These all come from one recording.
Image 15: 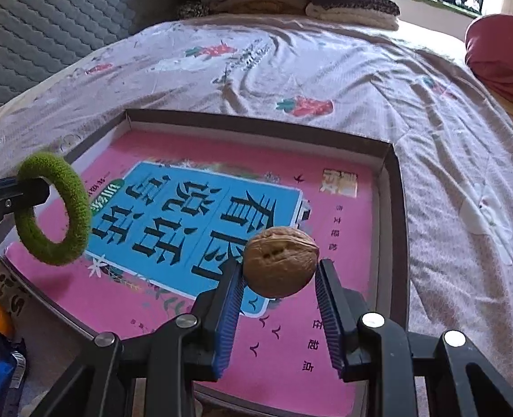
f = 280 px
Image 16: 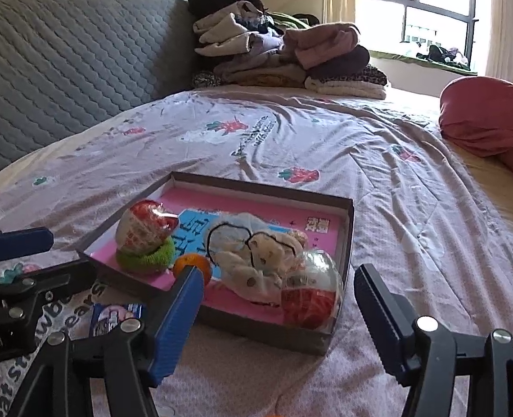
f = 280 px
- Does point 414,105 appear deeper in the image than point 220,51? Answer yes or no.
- no
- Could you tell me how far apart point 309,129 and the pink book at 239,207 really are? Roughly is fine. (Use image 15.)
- 101 mm
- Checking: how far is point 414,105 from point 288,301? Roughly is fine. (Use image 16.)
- 1181 mm
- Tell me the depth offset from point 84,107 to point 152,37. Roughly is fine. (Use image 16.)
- 241 mm
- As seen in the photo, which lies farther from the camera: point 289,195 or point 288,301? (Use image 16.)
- point 289,195
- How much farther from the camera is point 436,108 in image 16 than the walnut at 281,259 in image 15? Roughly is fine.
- 908 mm
